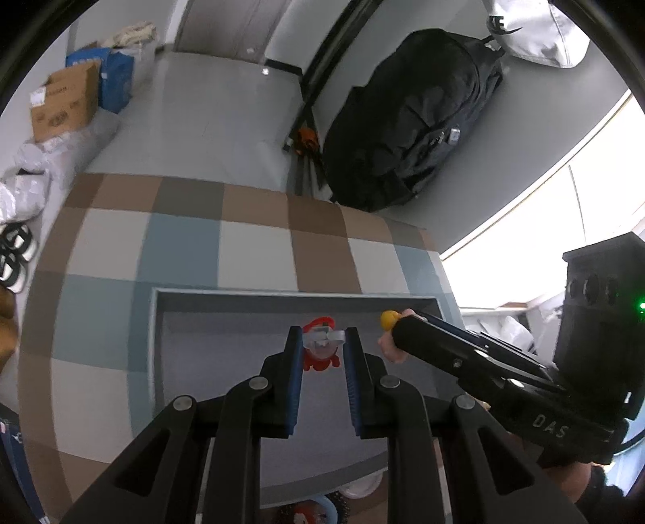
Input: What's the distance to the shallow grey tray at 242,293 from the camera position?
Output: Roughly 11.3 cm from the viewpoint.
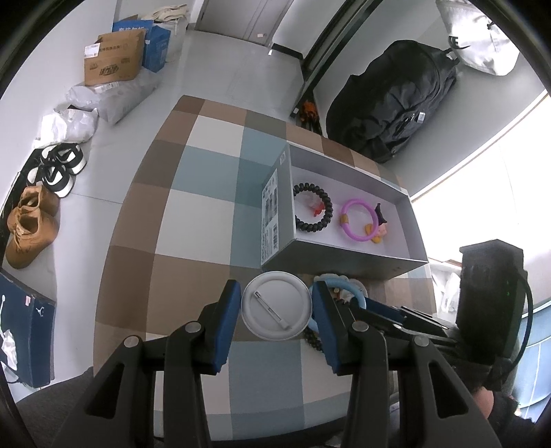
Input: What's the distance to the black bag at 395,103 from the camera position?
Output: Roughly 37.4 cm from the viewpoint.
